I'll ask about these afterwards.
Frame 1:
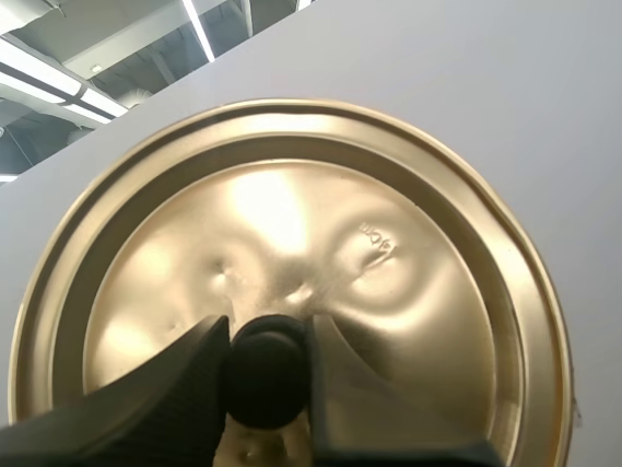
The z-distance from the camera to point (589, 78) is 15 inches.
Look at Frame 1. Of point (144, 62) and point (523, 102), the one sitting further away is point (144, 62).
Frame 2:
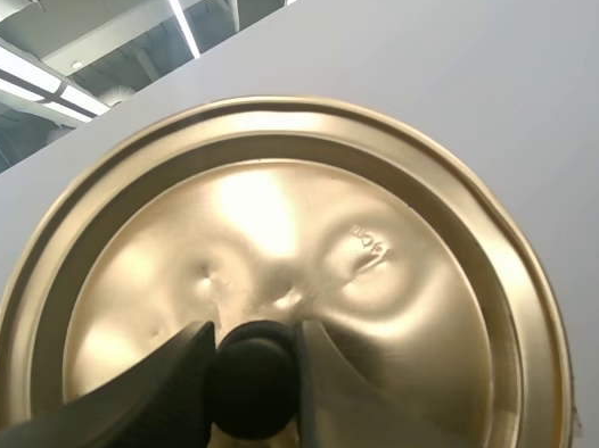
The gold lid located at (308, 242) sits 6 inches from the camera.
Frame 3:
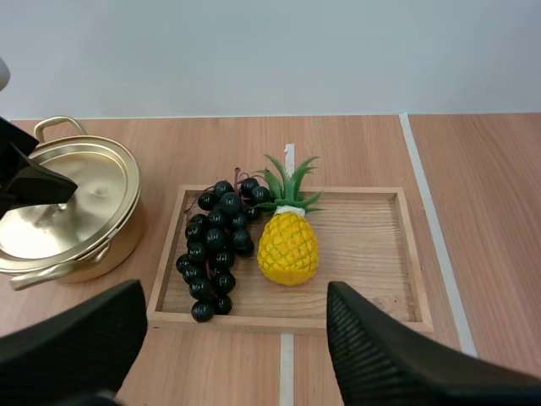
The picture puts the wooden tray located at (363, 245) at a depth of 14 inches.
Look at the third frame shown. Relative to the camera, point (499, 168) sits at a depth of 16 inches.
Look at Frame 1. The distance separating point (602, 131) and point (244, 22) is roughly 80 inches.
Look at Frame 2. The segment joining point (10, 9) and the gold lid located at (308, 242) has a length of 77 inches.
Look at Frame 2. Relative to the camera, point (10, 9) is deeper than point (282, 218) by 57 inches.
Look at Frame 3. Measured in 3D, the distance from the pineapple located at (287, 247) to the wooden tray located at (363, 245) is 4 inches.
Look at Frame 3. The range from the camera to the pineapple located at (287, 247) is 11 inches.
